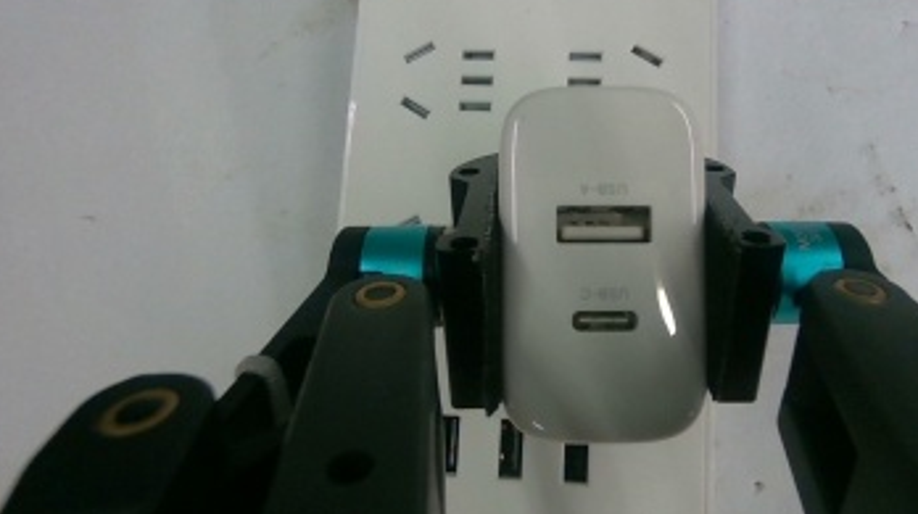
Query: What's the real length of the white charger near (x=600, y=162), longest dimension?
A: 0.056 meters
B: 0.032 meters
Result: A
Query: In this image, which is closer: the power strip near (x=515, y=6) or the white charger near (x=600, y=162)?
A: the power strip
B: the white charger
Result: B
Query: How wide is the white charger near (x=600, y=162), for grasping purposes?
A: 0.052 meters
B: 0.031 meters
C: 0.088 meters
Result: B
Query: How far does the power strip near (x=515, y=6) sit from the white charger near (x=600, y=162)?
A: 0.064 meters
B: 0.098 meters
C: 0.150 meters
D: 0.042 meters
Result: A
